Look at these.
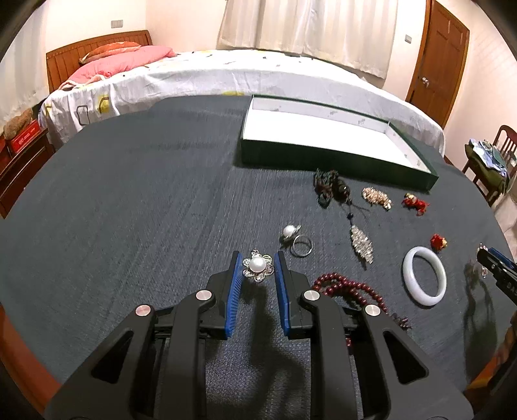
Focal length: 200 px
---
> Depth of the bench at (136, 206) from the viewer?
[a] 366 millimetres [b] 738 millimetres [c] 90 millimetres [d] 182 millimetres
[d] 182 millimetres
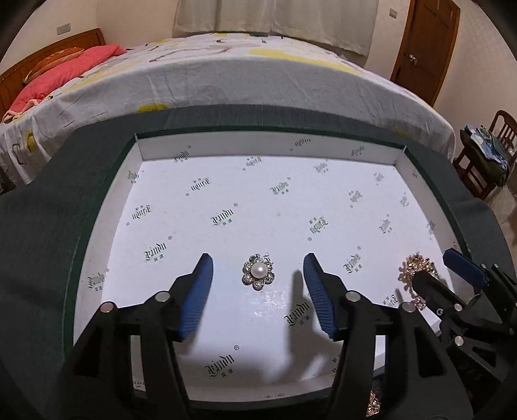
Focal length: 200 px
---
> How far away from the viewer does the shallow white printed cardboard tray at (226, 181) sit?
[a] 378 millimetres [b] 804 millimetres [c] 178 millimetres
[c] 178 millimetres
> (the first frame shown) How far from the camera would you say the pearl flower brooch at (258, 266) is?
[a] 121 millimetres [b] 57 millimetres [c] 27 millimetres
[a] 121 millimetres
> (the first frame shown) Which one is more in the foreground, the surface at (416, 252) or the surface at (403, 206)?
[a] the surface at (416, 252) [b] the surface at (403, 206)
[a] the surface at (416, 252)
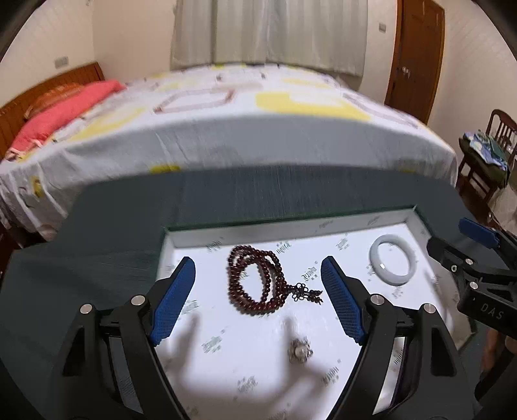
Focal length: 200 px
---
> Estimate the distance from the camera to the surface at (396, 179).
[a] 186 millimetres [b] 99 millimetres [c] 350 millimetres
[c] 350 millimetres
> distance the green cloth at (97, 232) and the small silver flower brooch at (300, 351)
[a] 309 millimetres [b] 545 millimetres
[a] 309 millimetres
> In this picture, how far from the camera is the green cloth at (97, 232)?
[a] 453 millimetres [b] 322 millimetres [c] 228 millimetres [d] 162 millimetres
[c] 228 millimetres
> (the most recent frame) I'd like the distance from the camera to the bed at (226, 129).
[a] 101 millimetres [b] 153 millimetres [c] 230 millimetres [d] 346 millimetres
[d] 346 millimetres
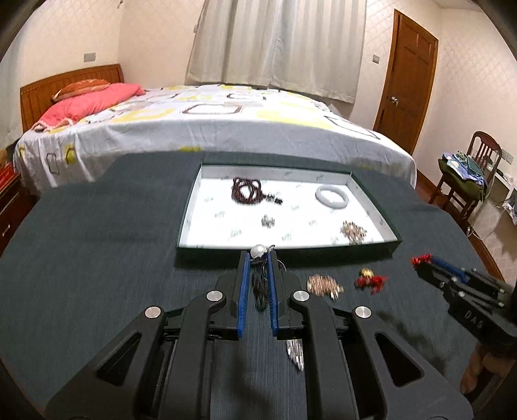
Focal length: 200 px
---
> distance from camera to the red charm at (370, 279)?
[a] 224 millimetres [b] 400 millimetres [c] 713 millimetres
[a] 224 millimetres
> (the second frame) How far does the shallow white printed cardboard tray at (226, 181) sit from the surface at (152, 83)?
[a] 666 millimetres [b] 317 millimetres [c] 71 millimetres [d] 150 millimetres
[b] 317 millimetres
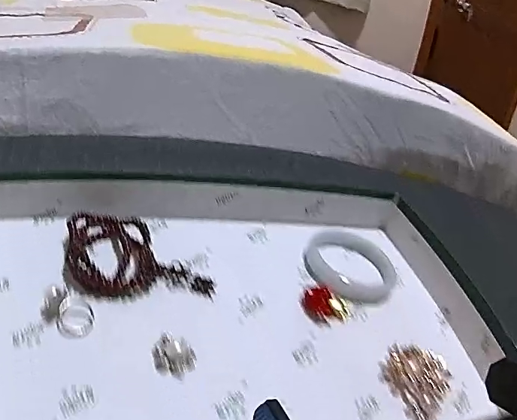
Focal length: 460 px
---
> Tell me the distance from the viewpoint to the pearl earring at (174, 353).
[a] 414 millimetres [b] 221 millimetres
[b] 221 millimetres
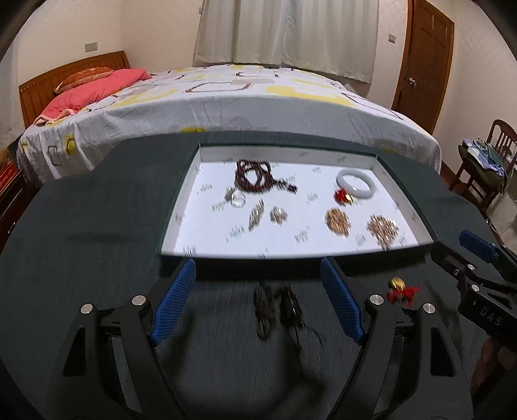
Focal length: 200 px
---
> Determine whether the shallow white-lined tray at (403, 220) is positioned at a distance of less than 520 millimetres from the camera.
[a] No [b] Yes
[b] Yes
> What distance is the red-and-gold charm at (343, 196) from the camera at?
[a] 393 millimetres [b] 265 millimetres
[b] 265 millimetres
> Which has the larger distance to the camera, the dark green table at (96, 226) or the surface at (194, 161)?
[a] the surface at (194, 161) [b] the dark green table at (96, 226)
[a] the surface at (194, 161)
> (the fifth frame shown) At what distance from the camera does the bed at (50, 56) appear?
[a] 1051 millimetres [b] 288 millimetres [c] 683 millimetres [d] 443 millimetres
[d] 443 millimetres
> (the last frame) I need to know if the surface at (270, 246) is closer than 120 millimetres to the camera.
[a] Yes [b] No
[b] No
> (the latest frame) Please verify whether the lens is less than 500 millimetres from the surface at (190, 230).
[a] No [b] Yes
[b] Yes
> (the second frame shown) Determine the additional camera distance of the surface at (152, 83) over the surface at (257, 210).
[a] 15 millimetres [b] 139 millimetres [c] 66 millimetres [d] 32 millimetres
[b] 139 millimetres
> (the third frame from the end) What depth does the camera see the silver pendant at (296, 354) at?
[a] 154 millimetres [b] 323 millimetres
[a] 154 millimetres
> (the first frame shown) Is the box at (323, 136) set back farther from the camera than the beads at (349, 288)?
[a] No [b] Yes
[b] Yes
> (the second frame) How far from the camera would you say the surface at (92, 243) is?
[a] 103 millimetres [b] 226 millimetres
[a] 103 millimetres
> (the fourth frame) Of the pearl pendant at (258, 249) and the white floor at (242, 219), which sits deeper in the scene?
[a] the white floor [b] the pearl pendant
[a] the white floor
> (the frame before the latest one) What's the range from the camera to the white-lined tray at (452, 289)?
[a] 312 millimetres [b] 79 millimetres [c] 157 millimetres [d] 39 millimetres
[a] 312 millimetres
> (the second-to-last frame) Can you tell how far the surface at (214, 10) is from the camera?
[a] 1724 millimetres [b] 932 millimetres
[b] 932 millimetres
